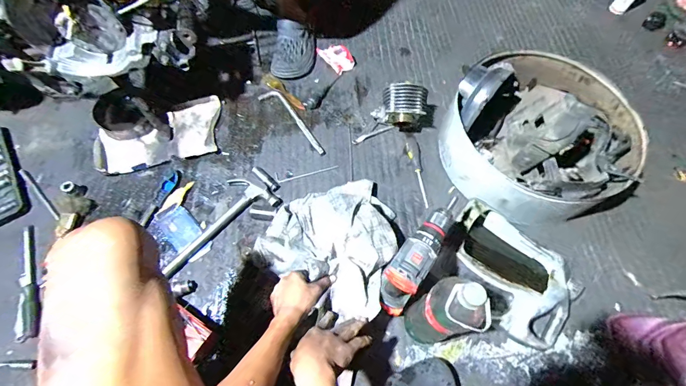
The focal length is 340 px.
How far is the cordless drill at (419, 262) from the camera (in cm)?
64.8
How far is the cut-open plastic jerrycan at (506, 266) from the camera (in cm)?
74.4
